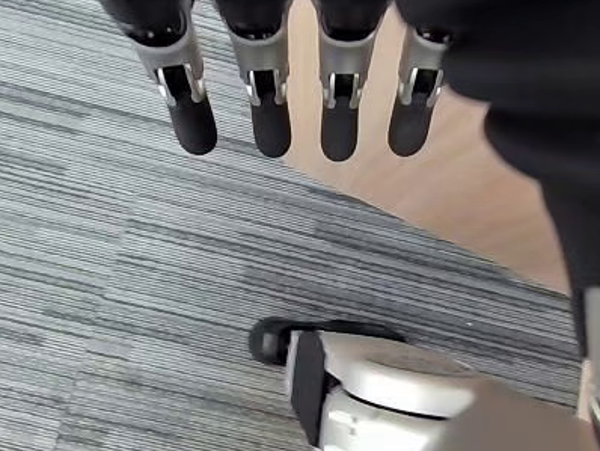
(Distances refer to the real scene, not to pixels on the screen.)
Straight-line distance, the spot at 32,243 to the spot at 171,300: 7in.
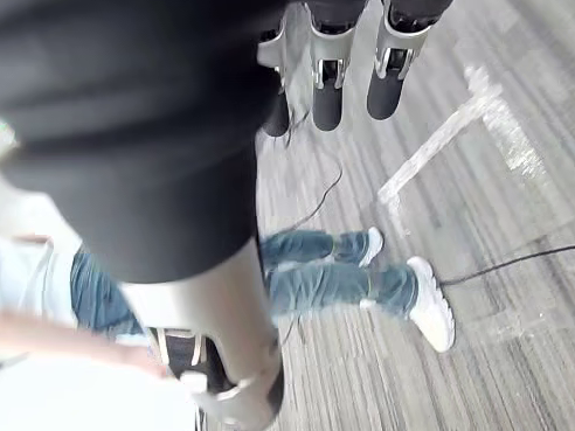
Straight-line distance, the spot at 433,346 to the spot at 431,50: 32in.
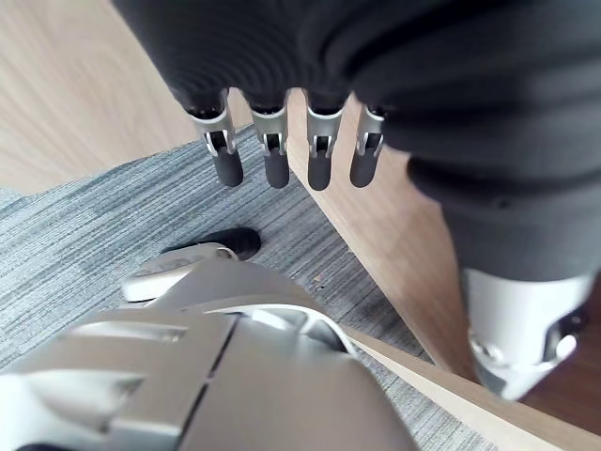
Straight-line distance, the spot at 240,337 to the spot at 270,234: 21in.
